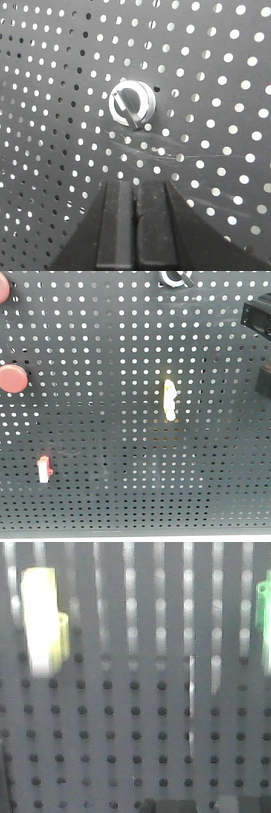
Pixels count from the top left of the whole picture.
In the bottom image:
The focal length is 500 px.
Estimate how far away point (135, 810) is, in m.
0.323
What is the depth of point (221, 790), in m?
0.318
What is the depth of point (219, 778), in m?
0.315
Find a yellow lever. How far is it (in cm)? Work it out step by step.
Location: (42, 626)
Edges: (42, 567), (49, 676)
Size in pixels = √((49 − 42)² + (676 − 567)²) = 109 px
Physical size ≈ 6.3 cm
Distance = focal length × physical size / size in pixels = 500 × 6.3 / 109 = 28.9 cm
